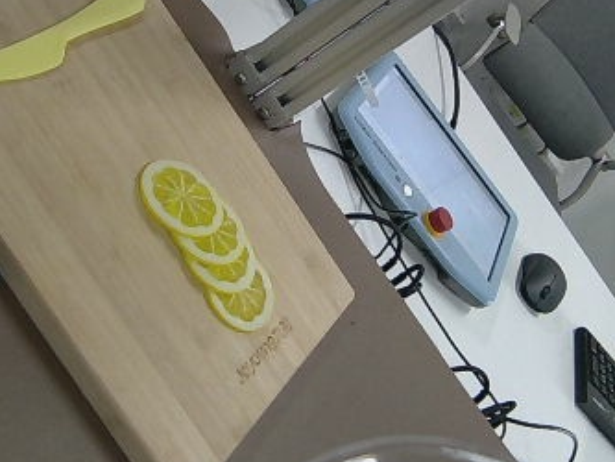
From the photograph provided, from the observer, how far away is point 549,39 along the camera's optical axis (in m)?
2.234

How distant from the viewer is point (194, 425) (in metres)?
0.486

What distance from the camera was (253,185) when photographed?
614 millimetres

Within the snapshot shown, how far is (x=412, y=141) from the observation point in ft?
3.424

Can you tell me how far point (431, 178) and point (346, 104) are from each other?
0.156 metres

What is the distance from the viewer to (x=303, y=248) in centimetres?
62.7

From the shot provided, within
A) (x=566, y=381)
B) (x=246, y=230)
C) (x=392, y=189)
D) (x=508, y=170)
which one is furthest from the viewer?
(x=508, y=170)

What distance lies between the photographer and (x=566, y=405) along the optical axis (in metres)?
1.107

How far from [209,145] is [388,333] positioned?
218 millimetres

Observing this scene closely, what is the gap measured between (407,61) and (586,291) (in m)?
0.459

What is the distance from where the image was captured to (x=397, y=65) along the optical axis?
3.584 feet

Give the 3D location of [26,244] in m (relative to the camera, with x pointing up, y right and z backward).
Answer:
(-0.007, -0.147, -0.453)

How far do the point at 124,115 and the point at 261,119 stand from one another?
14.8cm

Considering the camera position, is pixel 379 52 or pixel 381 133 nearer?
pixel 379 52

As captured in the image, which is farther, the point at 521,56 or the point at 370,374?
the point at 521,56

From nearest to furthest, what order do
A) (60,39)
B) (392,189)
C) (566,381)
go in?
(60,39)
(392,189)
(566,381)

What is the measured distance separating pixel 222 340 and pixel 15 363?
129 mm

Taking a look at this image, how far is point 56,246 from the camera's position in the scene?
1.529ft

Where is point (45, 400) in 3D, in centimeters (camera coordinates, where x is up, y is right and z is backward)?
(-8.5, -13.3, -44.5)

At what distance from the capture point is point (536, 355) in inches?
43.53

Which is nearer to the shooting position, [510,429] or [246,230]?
[246,230]

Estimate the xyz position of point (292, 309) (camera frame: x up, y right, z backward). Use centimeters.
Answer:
(-5.3, -1.0, -59.0)

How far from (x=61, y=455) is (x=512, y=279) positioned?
809 millimetres
